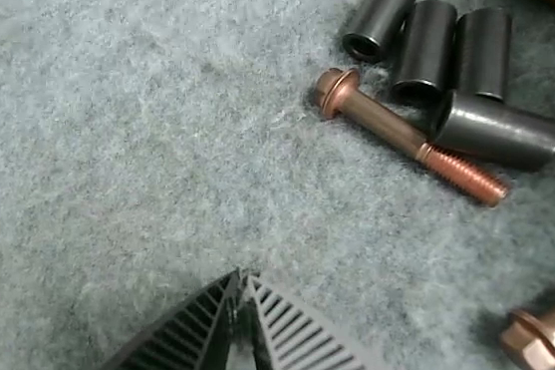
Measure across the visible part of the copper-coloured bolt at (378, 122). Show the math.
Actual span: about 7.0 cm
Edge pixels: (321, 78), (481, 202)
Apparent span = sqrt((481 - 321)^2 + (202 - 78)^2) = 202 px
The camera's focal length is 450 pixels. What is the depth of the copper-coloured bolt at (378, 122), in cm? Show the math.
Depth = focal length * actual span / apparent span = 450 * 7.0 / 202 = 15.6 cm
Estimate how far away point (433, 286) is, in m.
0.143
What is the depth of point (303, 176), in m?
0.169
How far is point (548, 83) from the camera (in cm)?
15.1
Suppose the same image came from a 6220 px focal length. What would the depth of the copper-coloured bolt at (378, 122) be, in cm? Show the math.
Depth = focal length * actual span / apparent span = 6220 * 7.0 / 202 = 215.5 cm
